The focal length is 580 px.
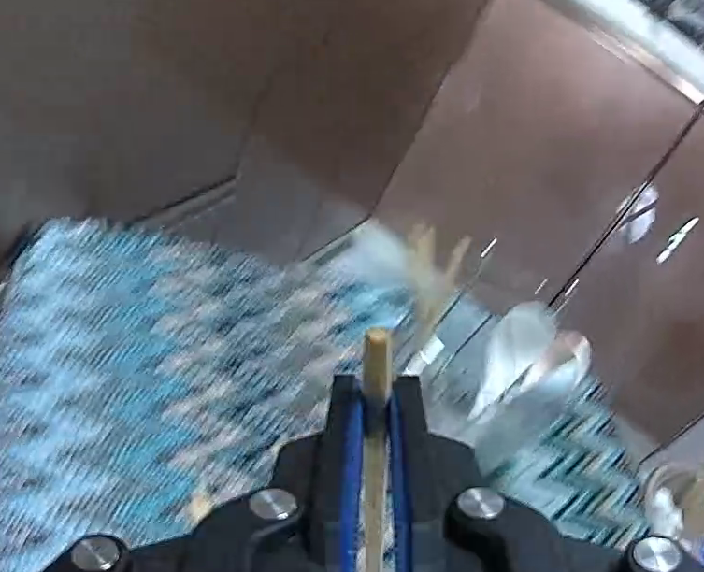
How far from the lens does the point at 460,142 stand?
114.4 centimetres

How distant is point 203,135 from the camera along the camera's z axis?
57.0 centimetres

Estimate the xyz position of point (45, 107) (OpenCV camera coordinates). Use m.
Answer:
(-0.226, -0.126, 0.361)

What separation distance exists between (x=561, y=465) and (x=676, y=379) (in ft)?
2.608

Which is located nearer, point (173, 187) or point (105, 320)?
point (105, 320)

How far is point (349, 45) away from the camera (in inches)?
26.88

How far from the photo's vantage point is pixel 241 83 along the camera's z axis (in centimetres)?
55.7

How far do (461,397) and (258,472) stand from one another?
0.151 meters

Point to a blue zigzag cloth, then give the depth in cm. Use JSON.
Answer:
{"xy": [162, 359], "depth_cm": 41.8}

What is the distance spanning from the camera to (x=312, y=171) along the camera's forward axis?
2.909ft

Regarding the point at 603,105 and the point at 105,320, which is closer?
the point at 105,320

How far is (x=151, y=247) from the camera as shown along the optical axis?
0.488 m

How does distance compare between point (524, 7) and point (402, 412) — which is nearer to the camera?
point (402, 412)

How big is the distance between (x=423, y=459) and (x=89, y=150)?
43.6cm

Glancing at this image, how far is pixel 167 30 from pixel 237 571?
0.443 m

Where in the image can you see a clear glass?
(499,409)

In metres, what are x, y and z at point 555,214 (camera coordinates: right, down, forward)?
(0.410, -0.141, 1.100)

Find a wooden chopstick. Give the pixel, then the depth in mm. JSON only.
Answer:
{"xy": [376, 359], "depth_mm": 123}

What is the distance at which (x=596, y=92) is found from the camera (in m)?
0.954

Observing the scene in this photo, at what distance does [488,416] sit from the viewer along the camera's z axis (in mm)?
391
